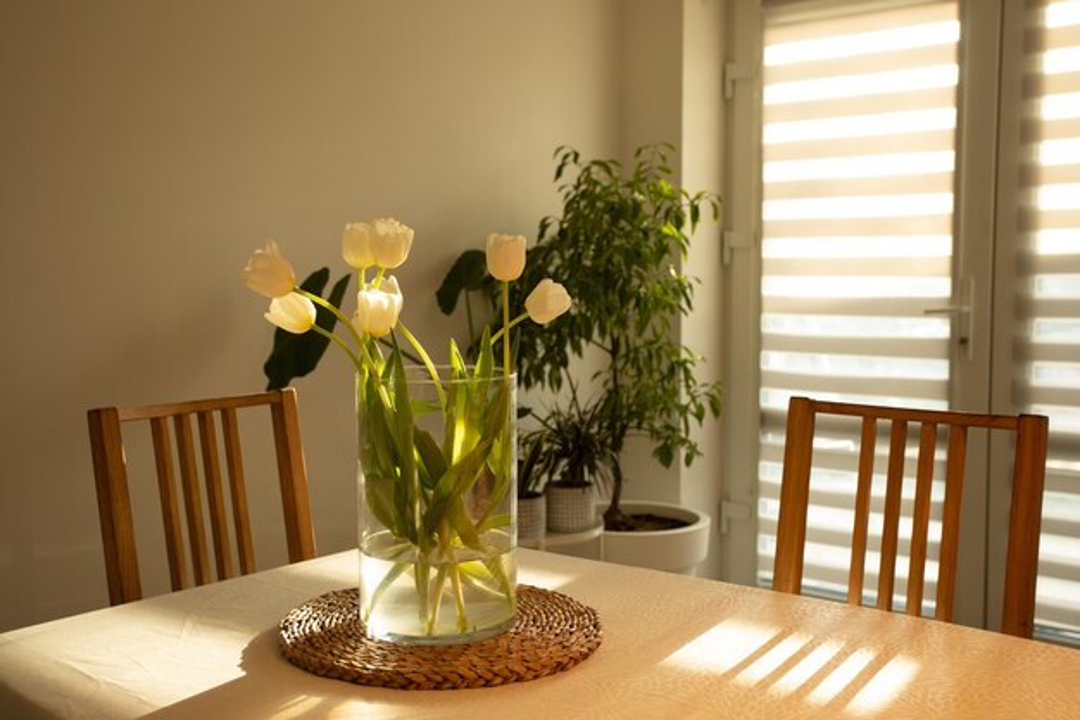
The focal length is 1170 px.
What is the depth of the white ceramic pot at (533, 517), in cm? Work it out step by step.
Opposite edges: (531, 493), (531, 542)
Physical size ≈ 14.5 cm
Apparent size = 542 − 493 = 49 px
Distance = focal length × physical size / apparent size = 1170 × 14.5 / 49 = 346.2 cm
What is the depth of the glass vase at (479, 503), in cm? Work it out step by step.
Opposite edges: (421, 369), (421, 641)
Physical size ≈ 34.0 cm
Apparent size = 641 − 369 = 272 px
Distance = focal length × physical size / apparent size = 1170 × 34.0 / 272 = 146.2 cm
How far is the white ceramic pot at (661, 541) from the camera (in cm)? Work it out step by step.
Opposite edges: (604, 528), (709, 545)
Physical size ≈ 33.6 cm
Apparent size = √((709 − 604)² + (545 − 528)²) = 106 px
Distance = focal length × physical size / apparent size = 1170 × 33.6 / 106 = 370.9 cm
